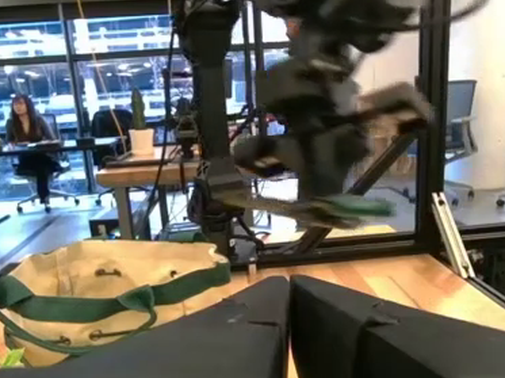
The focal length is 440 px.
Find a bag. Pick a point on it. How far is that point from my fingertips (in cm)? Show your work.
Where the fingertips would meet: at (288, 297), depth ≈ 11.0 cm
Bag: at (90, 310), depth ≈ 34.7 cm
Forward = object depth − fingertip depth = 34.7 − 11.0 = 23.7 cm
Right of the fingertips ≈ -13.5 cm
Down from the fingertips ≈ 5.2 cm
Distance = √(forward² + right² + down²) = √(23.7² + (-13.5)² + 5.2²) = 27.8 cm
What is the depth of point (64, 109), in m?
4.315
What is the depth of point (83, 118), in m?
4.379
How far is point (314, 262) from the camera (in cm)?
75.9
